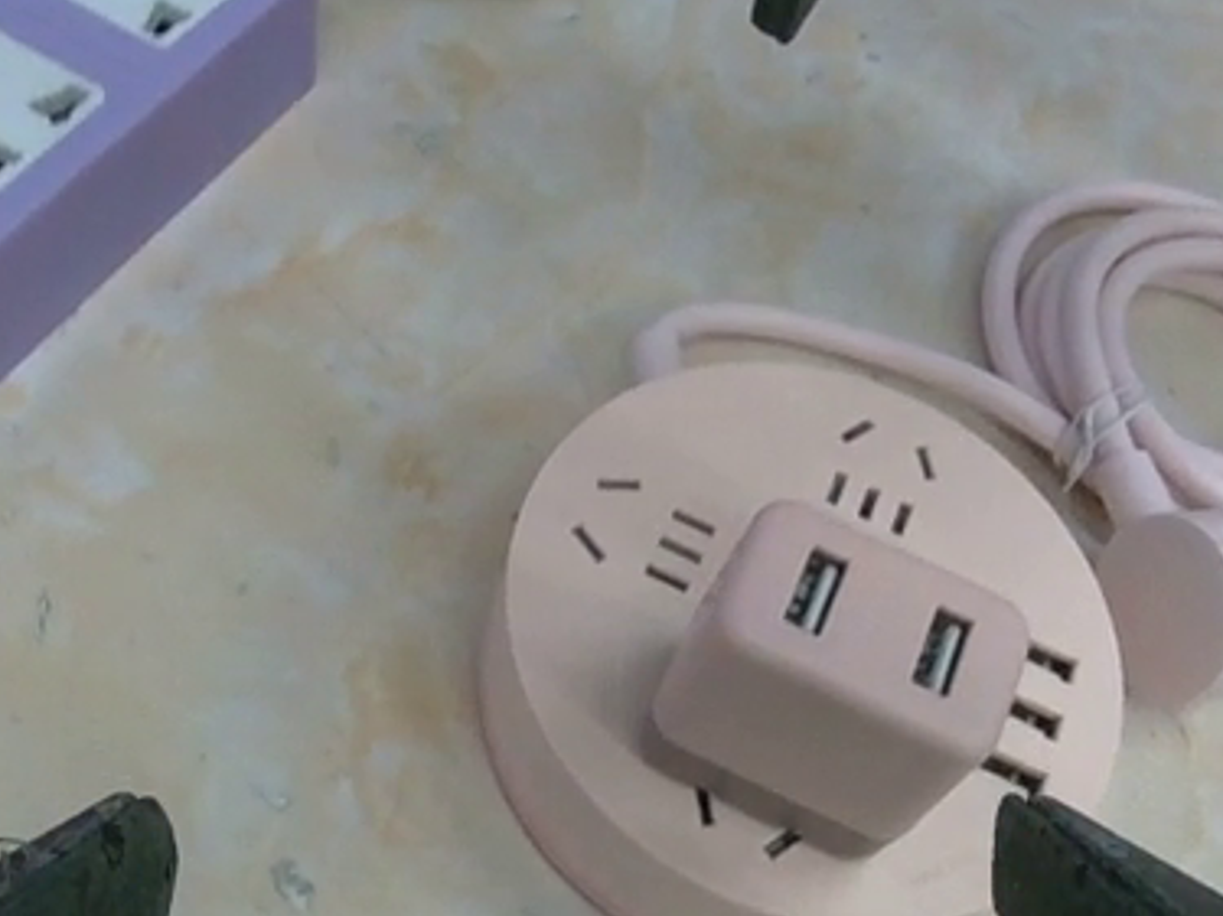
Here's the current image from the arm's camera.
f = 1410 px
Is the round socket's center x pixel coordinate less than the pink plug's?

yes

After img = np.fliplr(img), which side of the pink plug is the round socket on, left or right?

right

